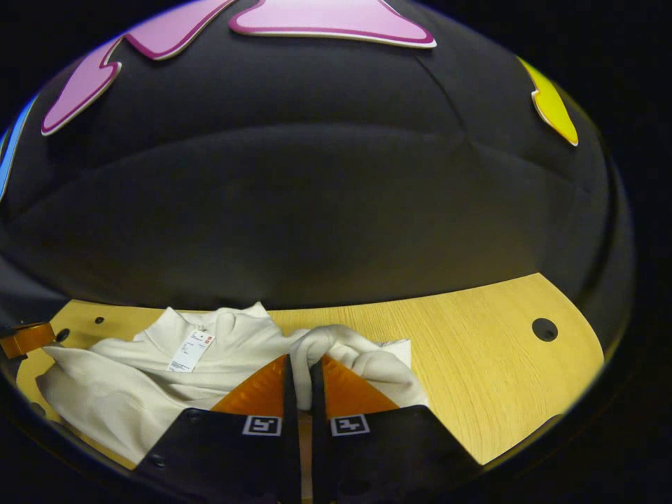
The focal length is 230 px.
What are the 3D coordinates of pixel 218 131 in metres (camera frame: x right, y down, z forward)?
(-0.077, -0.097, 0.120)

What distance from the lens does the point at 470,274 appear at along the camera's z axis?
0.28 meters

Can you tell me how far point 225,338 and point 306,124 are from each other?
0.26 meters

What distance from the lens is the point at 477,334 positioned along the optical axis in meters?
0.22

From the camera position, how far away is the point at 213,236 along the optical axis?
0.18 metres

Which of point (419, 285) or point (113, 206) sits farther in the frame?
point (419, 285)

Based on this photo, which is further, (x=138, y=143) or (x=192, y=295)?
(x=192, y=295)

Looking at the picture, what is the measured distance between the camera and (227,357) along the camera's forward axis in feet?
0.66

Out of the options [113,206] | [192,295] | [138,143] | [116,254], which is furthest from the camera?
[192,295]

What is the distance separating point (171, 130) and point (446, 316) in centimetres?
35.9

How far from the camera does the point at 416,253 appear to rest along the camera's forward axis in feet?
0.77

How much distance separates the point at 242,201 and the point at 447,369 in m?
0.27

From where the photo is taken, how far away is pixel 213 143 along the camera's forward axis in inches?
4.92

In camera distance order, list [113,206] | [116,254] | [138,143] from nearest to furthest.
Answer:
[138,143], [113,206], [116,254]

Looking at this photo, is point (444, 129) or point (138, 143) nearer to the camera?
point (138, 143)

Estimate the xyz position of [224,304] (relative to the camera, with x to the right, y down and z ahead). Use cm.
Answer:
(-14.6, 8.0, 26.5)

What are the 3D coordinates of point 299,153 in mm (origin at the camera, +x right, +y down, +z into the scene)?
(-23, -80, 146)

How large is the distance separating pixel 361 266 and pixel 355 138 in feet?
0.48

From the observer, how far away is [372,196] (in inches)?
7.10

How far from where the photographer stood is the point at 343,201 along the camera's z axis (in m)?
0.18

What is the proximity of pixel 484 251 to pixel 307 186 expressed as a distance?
244mm

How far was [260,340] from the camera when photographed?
0.725ft

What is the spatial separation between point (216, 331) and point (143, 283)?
0.417ft
